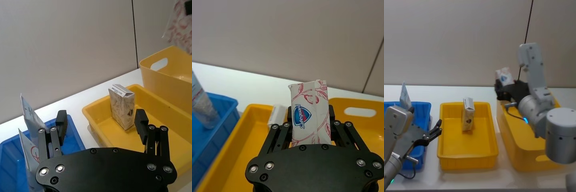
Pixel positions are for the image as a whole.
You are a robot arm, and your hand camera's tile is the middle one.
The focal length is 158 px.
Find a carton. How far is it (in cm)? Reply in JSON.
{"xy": [308, 108], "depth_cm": 15.0}
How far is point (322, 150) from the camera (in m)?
0.118
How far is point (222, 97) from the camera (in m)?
0.443
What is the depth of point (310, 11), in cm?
43.4
